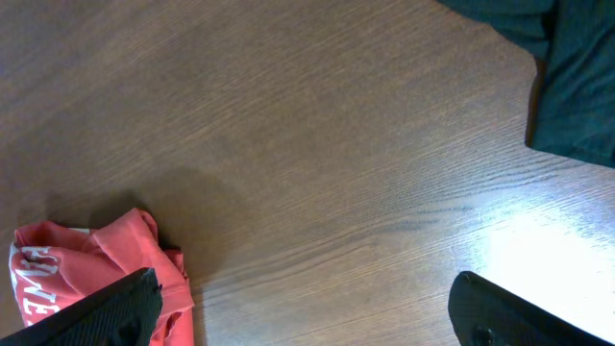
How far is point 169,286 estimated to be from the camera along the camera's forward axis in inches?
13.06

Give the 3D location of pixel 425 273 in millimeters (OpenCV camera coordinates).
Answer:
(121, 102, 312)

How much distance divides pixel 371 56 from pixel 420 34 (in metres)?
0.046

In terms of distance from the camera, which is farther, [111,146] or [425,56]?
[111,146]

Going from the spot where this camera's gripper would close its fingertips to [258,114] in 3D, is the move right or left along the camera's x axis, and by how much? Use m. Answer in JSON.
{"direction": "left", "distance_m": 0.046}

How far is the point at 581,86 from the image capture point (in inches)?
9.89

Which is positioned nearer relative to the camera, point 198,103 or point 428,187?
point 428,187

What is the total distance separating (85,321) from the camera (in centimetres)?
6.3

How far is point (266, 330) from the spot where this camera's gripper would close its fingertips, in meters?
0.302

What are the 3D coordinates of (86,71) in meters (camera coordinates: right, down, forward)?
(-0.239, -0.109, 0.337)

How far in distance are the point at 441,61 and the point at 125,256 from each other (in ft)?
1.182

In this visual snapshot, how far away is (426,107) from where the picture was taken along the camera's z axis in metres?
0.284

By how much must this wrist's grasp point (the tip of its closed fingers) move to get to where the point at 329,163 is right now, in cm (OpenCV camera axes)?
(2.4, -4.3, 21.4)

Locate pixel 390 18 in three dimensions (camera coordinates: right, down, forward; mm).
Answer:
(77, -137, 276)

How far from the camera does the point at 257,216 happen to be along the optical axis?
332mm

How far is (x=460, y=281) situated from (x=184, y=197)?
1.015 feet

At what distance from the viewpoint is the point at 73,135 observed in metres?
0.354

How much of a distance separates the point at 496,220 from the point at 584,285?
10.2cm

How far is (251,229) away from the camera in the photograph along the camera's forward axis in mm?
336

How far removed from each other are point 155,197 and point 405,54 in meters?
0.300

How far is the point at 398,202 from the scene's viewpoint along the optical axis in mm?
304

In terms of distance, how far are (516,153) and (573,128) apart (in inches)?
1.77

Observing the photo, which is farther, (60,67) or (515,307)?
(60,67)

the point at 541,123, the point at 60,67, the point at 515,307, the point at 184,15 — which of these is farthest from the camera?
the point at 60,67

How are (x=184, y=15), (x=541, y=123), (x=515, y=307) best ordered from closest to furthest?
(x=515, y=307)
(x=541, y=123)
(x=184, y=15)

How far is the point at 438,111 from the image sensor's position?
284mm

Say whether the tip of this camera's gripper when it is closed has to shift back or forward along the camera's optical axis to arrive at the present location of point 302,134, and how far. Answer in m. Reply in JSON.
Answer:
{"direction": "forward", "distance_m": 0.214}
